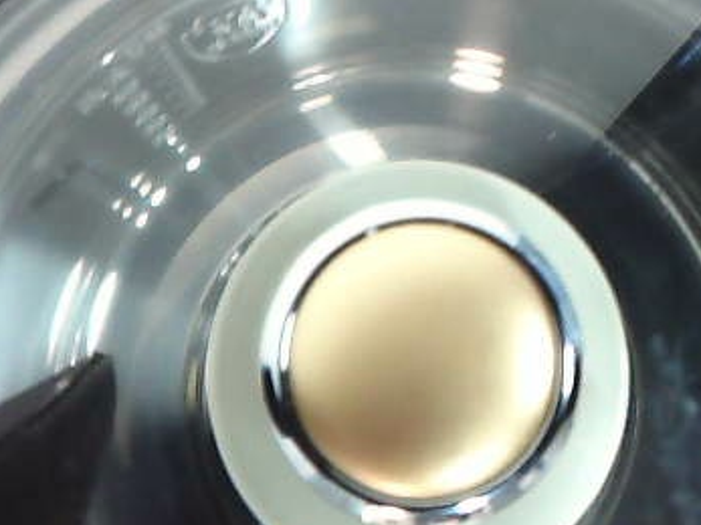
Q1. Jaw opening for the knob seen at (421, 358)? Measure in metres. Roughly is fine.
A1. 0.04m

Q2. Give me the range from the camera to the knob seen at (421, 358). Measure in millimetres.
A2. 141mm

